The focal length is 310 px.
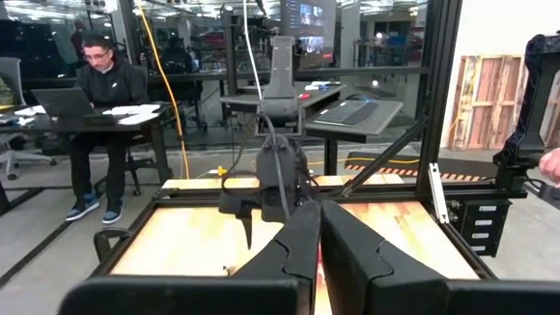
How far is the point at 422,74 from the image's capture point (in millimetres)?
3501

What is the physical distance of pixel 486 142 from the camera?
3.50 m

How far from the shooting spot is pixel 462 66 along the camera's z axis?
328.1 centimetres

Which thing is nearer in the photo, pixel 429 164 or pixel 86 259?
pixel 429 164

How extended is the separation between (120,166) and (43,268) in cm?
76.8

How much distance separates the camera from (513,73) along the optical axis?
3.27 m

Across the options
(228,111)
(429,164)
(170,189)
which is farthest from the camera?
(228,111)

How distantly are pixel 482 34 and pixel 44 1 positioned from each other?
181.62 inches

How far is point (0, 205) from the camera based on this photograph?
249.1 cm

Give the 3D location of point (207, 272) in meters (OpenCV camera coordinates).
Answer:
(-0.144, 0.227, 0.621)

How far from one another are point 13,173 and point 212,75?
2.23 m

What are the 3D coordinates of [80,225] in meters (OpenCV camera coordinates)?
(-1.456, 0.498, 2.299)

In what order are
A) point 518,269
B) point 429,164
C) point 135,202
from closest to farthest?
point 429,164
point 518,269
point 135,202

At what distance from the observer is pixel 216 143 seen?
12.013 feet

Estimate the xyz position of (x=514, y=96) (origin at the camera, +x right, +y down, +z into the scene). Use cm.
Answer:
(256.9, -67.3, 333.9)

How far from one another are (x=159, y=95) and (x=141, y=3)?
978mm

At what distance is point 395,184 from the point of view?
0.92 m

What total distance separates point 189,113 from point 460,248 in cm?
334.5

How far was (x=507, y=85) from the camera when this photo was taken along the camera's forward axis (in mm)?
3311

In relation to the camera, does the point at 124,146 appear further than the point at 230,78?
Yes

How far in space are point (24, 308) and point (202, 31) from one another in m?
2.87

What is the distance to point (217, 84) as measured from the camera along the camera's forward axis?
3.52 metres

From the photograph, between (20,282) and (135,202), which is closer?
(20,282)
